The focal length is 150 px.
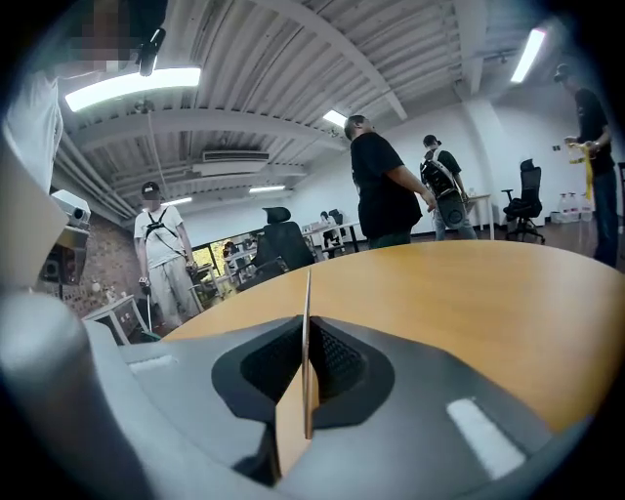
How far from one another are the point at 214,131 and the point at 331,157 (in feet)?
10.964

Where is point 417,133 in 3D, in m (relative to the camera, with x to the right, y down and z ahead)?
(2.413, -2.610, 2.407)

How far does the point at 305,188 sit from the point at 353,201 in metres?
1.864

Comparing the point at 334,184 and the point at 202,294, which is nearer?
the point at 202,294

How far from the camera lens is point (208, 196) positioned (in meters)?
4.333

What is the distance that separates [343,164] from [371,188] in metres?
3.896

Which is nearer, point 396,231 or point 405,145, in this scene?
point 396,231

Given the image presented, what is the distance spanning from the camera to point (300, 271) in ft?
1.949

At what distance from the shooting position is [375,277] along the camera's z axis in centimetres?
36.7

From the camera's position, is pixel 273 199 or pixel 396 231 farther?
pixel 273 199

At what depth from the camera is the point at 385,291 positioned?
0.954 ft

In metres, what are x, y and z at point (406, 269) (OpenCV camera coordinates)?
(0.255, 0.056, 0.351)

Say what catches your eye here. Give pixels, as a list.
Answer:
- card [307, 294]

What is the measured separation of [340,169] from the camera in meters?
4.151

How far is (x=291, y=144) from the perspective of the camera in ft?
11.055

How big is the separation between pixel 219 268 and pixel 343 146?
567.8 centimetres

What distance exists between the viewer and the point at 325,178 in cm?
459.9

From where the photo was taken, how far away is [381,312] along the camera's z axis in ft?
0.749
